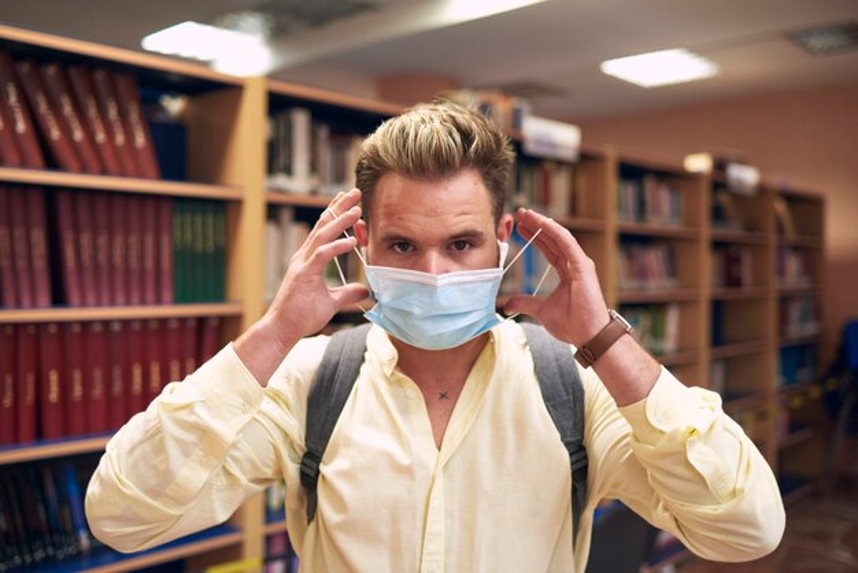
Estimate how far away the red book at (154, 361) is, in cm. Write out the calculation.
Edge pixels: (149, 320), (149, 403)
Actual size ≈ 27.3 cm
Size in the image = 403 - 320 = 83 px
Focal length ≈ 760 px
Depth = focal length * actual size / size in the image = 760 * 27.3 / 83 = 250.0 cm
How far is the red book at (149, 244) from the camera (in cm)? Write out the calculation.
Edge pixels: (146, 197), (151, 304)
Actual size ≈ 34.7 cm
Size in the image = sqrt((151 - 146)^2 + (304 - 197)^2) = 107 px
Depth = focal length * actual size / size in the image = 760 * 34.7 / 107 = 246.5 cm
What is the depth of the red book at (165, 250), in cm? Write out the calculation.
Edge pixels: (165, 197), (165, 304)
Actual size ≈ 34.9 cm
Size in the image = 304 - 197 = 107 px
Depth = focal length * actual size / size in the image = 760 * 34.9 / 107 = 247.9 cm
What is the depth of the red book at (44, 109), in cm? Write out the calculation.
Edge pixels: (20, 61), (73, 171)
Actual size ≈ 36.6 cm
Size in the image = sqrt((73 - 20)^2 + (171 - 61)^2) = 122 px
Depth = focal length * actual size / size in the image = 760 * 36.6 / 122 = 228.0 cm
